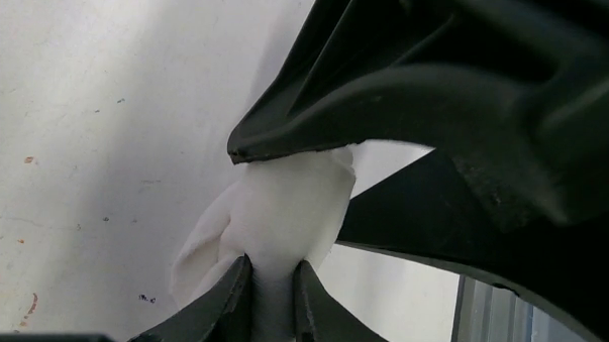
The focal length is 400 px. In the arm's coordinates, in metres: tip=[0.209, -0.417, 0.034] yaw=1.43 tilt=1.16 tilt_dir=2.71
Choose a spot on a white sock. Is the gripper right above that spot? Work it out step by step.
White sock: at (290, 212)
Spot straight below the gripper: (244, 269)
Gap right in the image ≈ -0.003 m
Gap up in the image ≈ 0.018 m
Image right, in the arm's axes = (cos(yaw), sin(yaw)) = (cos(1.43), sin(1.43)) = (0.140, 0.990)
Image up, in the arm's axes = (-sin(yaw), cos(yaw)) = (-0.990, 0.140)
Move = gap right × image right + gap up × image up = -0.003 × (0.140, 0.990) + 0.018 × (-0.990, 0.140) = (-0.018, 0.000) m
New position = tip + move = (0.209, -0.417) + (-0.018, 0.000) = (0.191, -0.417) m
Length of the move = √((-0.018)² + 0.000²) = 0.018 m
Lined up (within 0.02 m)? 0.018 < 0.02, so yes
